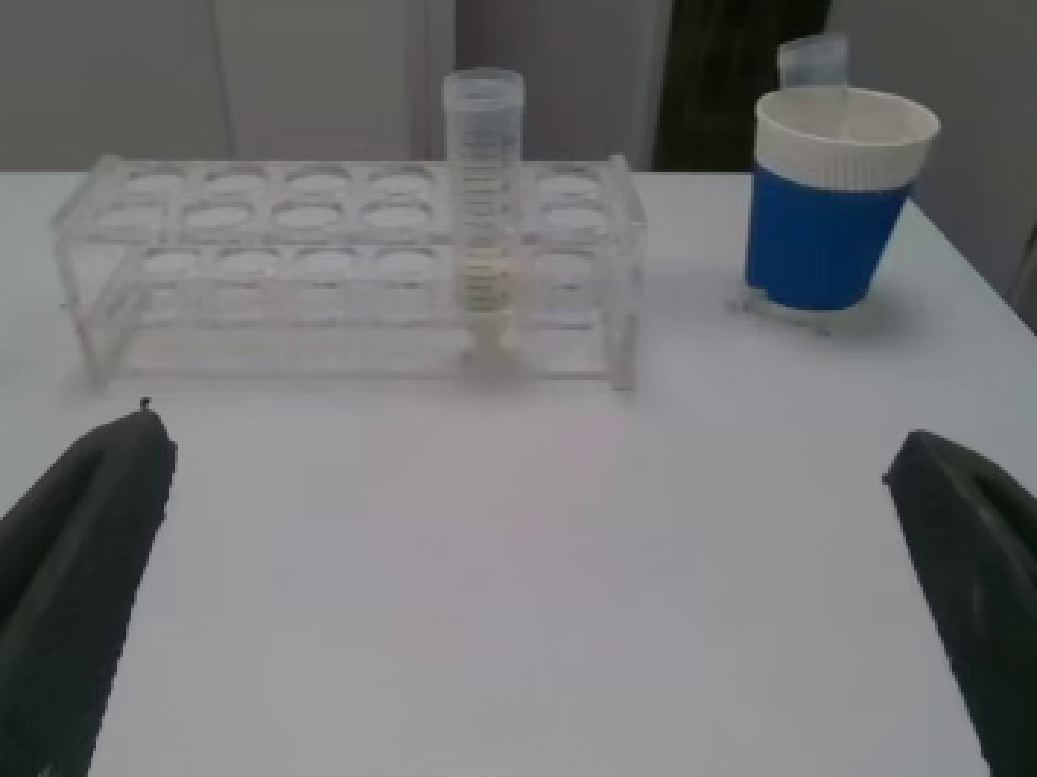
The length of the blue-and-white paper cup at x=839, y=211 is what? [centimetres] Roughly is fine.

10 cm

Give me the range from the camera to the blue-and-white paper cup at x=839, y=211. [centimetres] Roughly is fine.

41 cm

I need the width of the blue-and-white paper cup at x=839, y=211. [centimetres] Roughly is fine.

7 cm

